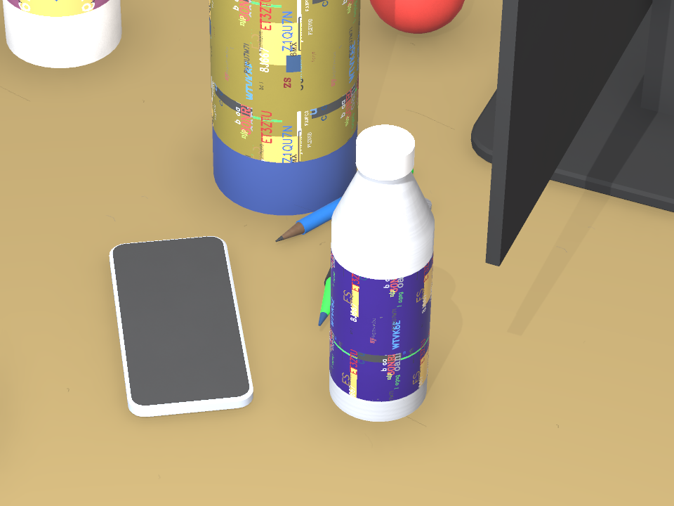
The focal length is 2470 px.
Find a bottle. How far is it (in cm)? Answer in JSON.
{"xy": [381, 282], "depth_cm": 128.0}
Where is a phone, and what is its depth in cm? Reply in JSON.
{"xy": [179, 327], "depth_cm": 138.9}
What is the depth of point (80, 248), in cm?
145.4
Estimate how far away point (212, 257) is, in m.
1.437
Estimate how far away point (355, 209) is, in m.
1.268
